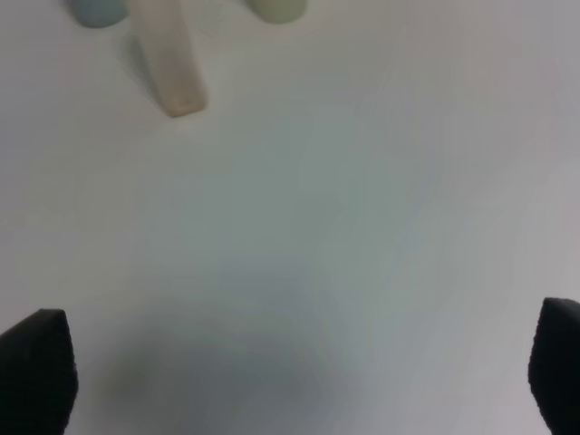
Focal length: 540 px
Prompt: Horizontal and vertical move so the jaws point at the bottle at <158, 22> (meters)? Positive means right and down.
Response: [-0.098, -0.055]

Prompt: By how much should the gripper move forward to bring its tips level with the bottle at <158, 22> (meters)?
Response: 0.325

